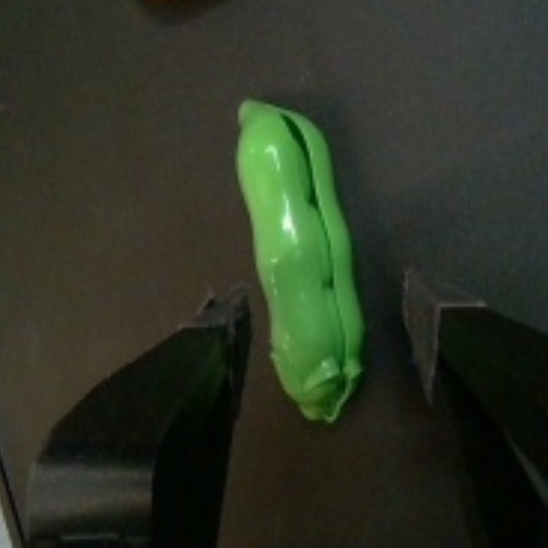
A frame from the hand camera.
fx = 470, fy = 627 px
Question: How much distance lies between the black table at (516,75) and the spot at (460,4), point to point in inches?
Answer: 1.0

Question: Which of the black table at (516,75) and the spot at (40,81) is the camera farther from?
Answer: spot at (40,81)

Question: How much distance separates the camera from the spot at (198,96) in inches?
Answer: 6.9

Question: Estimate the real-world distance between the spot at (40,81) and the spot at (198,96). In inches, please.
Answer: 3.0

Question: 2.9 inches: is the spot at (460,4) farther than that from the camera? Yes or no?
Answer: Yes.

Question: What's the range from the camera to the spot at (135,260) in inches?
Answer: 7.5

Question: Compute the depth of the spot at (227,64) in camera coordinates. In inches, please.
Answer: 6.7

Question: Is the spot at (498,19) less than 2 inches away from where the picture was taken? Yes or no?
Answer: No.

